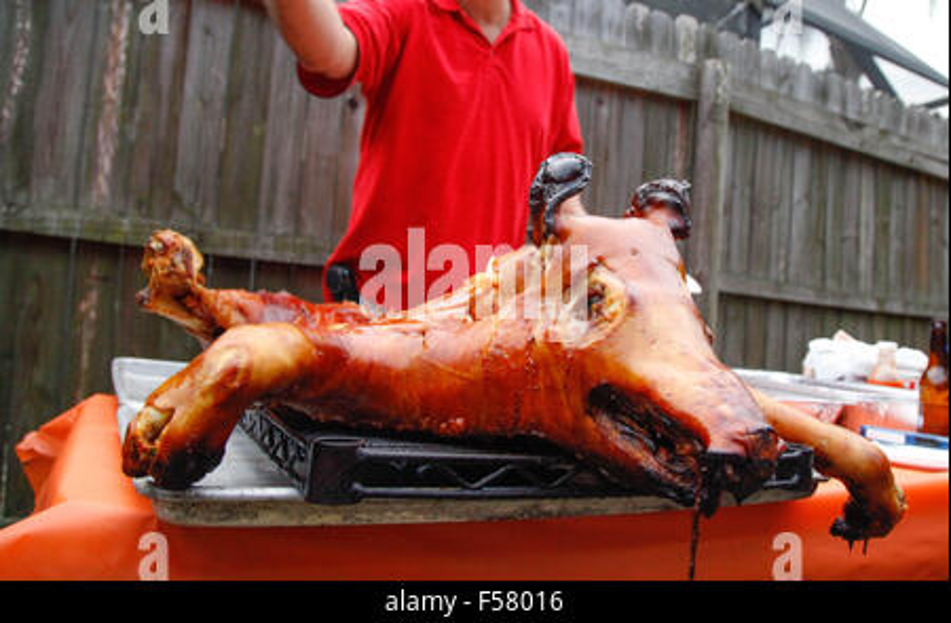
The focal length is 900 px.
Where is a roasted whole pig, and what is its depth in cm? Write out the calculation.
Position in the image: (504, 364)
Edge pixels: (142, 300), (884, 459)
Size in the image = sqrt((884 - 142)^2 + (459 - 300)^2) = 759 px
True size ≈ 73.1 cm
Distance from the camera = focal length * true size / size in the image = 900 * 73.1 / 759 = 86.7 cm
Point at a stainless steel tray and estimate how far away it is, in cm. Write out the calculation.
Position in the image: (284, 503)
Edge pixels: (119, 421), (804, 497)
Size in the image = sqrt((804 - 119)^2 + (497 - 421)^2) = 689 px
True size ≈ 61.7 cm
Distance from the camera = focal length * true size / size in the image = 900 * 61.7 / 689 = 80.6 cm
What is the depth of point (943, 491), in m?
1.223
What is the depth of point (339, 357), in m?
0.843
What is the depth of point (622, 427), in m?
0.839
